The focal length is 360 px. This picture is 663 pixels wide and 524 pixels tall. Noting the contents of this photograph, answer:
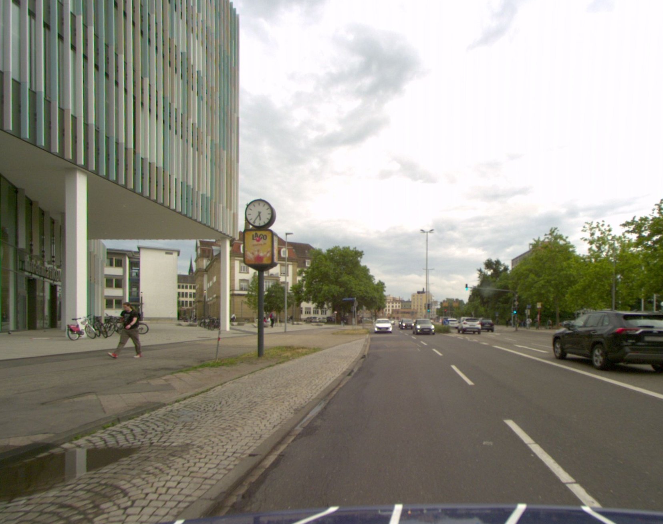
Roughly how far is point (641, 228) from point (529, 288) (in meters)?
22.6

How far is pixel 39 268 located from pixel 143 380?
2195cm

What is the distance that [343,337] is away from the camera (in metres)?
27.6

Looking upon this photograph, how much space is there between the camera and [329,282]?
71848mm

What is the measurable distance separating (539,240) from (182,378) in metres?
47.5

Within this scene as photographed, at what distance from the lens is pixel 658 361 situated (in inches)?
269

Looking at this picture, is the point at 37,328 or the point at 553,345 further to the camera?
the point at 37,328

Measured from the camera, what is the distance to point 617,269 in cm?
3070

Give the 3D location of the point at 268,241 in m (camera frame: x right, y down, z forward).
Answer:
(-1.92, -0.58, 12.94)

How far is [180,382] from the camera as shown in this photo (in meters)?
9.05

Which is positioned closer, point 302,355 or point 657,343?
point 657,343

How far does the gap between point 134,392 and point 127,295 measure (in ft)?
203

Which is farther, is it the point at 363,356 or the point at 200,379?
the point at 363,356

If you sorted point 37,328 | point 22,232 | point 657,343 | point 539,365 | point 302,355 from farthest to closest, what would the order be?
point 37,328, point 22,232, point 302,355, point 539,365, point 657,343

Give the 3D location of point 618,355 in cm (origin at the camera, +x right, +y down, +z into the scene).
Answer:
(703, 222, 759)

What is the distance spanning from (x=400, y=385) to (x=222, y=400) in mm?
3860

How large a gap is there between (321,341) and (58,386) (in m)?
14.8

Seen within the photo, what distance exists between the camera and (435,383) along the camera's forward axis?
27.6ft

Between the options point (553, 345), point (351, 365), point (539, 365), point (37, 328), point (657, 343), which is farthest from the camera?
point (37, 328)

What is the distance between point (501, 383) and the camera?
7938 mm

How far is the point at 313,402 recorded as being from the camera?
7.19 m

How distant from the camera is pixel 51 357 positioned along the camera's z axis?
13.1 metres

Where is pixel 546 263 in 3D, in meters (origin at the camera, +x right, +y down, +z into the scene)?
(27.71, -0.01, 43.31)
